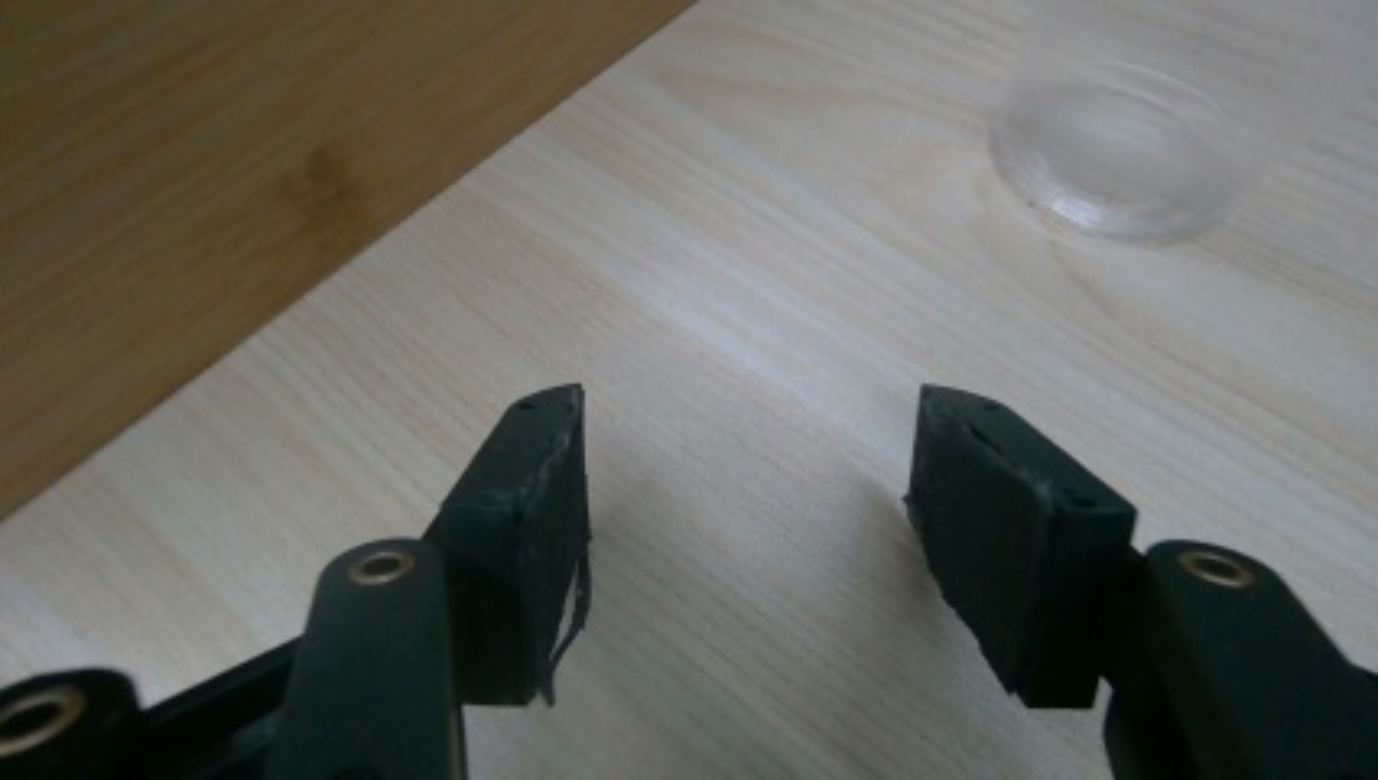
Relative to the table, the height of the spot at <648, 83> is 0.000 m.
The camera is 0.106 m above the table.
